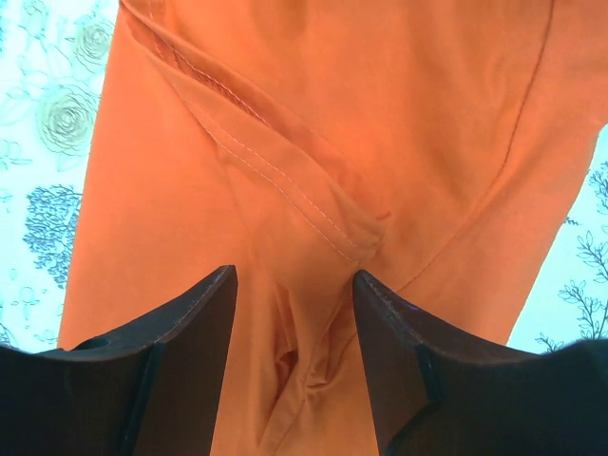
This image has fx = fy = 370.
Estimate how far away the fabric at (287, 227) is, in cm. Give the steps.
Actual size ~ 21.7 cm
Endpoints: (78, 227), (559, 227)
Size in pixels = 559 - 78 = 481 px
Depth = focal length * actual size / size in pixels = 370 * 21.7 / 481 = 16.7 cm
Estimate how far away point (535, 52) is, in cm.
13.7
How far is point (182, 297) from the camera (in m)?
0.11
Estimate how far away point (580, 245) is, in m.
0.16
